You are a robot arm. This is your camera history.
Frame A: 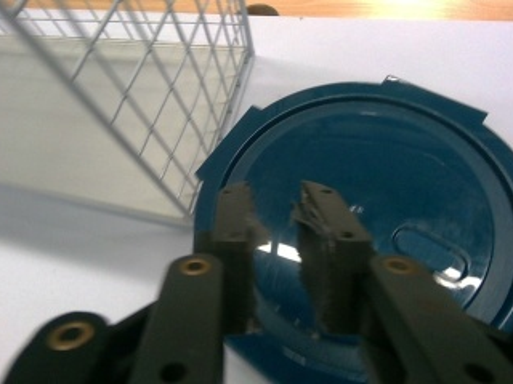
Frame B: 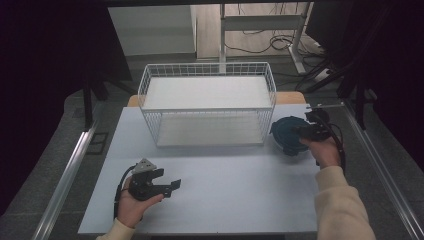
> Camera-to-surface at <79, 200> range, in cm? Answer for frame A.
25.7cm.
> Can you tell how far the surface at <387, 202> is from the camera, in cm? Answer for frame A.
17.4cm.
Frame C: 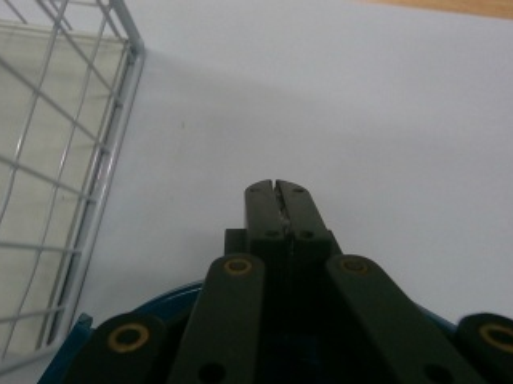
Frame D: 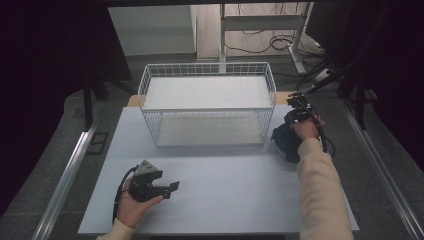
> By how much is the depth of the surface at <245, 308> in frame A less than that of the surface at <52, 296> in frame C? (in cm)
6.9cm.
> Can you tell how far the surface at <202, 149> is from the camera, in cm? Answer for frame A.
25.1cm.
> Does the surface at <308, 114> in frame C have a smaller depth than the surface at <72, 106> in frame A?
Yep.
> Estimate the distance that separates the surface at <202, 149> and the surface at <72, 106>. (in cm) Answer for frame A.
13.3cm.
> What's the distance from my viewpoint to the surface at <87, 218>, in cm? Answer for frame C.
16.6cm.
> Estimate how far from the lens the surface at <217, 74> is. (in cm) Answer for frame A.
28.4cm.
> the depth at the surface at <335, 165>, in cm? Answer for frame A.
18.3cm.
